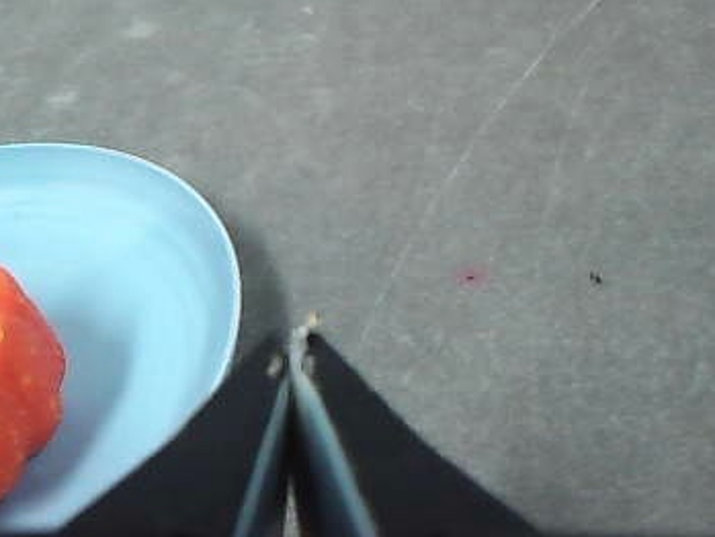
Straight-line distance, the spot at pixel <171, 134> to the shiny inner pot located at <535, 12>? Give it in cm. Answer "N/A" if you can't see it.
N/A

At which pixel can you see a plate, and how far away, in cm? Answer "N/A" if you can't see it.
<115, 242>, 31.8 cm

